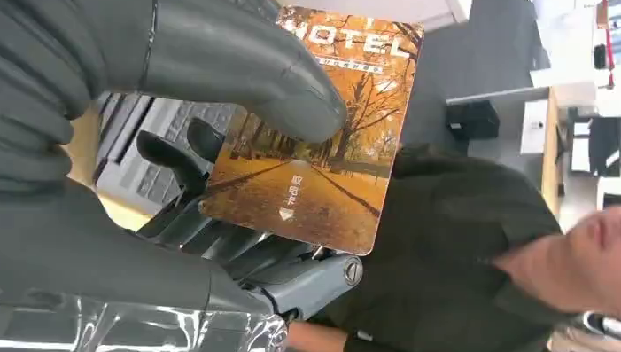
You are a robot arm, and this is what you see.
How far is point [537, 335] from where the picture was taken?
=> 54.4 cm
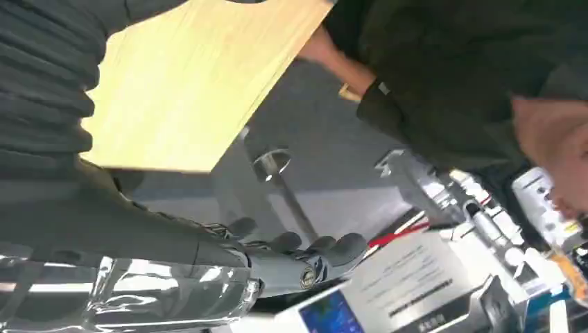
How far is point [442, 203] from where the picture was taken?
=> 295.7 cm
